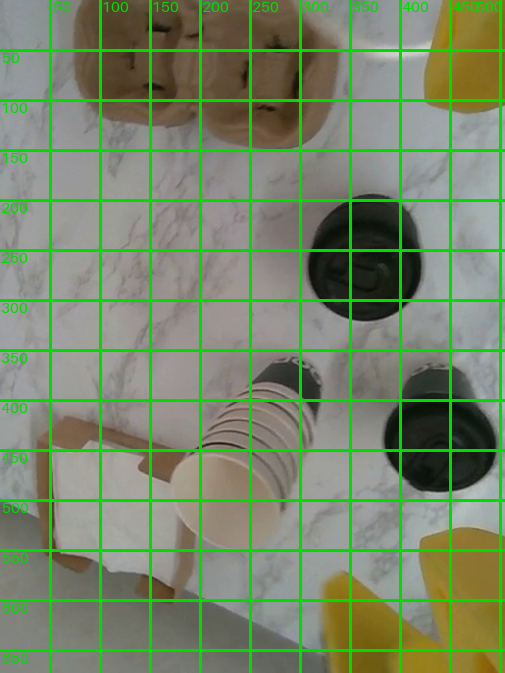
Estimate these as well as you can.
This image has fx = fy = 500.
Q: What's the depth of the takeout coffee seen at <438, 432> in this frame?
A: 38.8 centimeters
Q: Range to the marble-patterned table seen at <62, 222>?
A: 57.7 centimeters
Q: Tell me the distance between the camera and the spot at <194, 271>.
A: 54.4 centimeters
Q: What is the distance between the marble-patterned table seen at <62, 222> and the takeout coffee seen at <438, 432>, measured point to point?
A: 46.4 centimeters
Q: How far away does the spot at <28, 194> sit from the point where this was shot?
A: 57.8 centimeters
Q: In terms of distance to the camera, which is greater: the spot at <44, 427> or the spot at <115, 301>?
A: The spot at <44, 427>
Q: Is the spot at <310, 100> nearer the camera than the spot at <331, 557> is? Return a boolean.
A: True
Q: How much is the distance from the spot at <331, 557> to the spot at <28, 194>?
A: 57.5 centimeters
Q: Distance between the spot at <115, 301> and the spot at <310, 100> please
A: 33.4 centimeters
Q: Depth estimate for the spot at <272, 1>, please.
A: 35.3 centimeters
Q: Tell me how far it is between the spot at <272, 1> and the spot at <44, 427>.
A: 60.2 centimeters
